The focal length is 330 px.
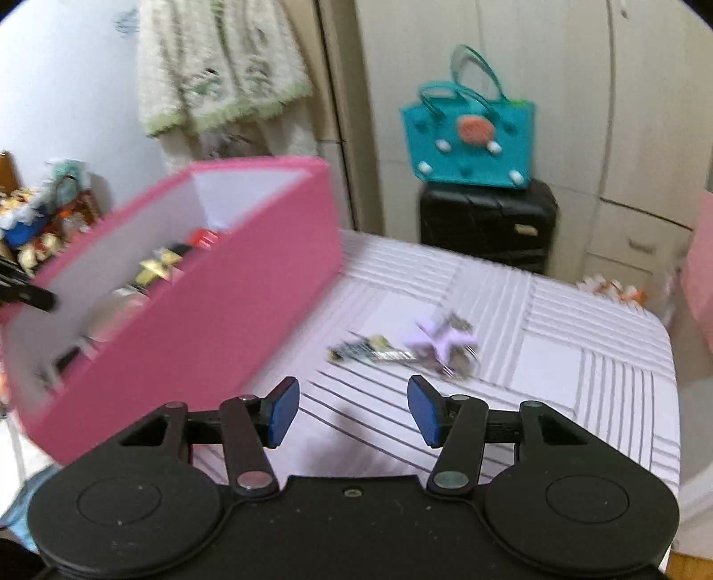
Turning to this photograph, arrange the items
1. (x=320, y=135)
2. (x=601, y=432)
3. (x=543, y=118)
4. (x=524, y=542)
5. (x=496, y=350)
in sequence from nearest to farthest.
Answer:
(x=524, y=542) < (x=601, y=432) < (x=496, y=350) < (x=543, y=118) < (x=320, y=135)

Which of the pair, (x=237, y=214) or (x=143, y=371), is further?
(x=237, y=214)

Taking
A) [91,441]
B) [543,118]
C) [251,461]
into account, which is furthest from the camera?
[543,118]

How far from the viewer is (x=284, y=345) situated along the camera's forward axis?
0.27m

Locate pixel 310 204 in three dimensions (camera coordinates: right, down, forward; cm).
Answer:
(-3.3, -8.4, 25.4)

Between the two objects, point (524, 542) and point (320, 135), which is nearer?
point (524, 542)

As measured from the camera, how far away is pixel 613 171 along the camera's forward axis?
0.64m

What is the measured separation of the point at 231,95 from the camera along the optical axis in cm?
82.2

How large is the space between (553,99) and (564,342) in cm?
77.7

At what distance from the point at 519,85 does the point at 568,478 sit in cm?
94.5

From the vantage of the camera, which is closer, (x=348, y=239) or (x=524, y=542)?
(x=524, y=542)

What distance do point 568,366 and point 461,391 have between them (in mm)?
91

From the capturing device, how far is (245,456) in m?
0.06

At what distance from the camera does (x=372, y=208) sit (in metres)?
1.25

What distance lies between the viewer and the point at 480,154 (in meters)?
0.68

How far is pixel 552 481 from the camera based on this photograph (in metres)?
0.05

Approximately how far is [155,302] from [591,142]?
0.99 meters

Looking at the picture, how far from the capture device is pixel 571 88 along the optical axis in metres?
0.57

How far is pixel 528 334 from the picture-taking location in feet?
0.79

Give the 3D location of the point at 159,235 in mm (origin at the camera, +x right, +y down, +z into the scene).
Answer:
(-228, -87, 338)

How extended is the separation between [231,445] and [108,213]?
5.382ft

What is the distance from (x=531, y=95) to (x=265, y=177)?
783mm

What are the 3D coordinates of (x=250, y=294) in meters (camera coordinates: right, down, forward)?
(-0.069, -0.010, 0.219)
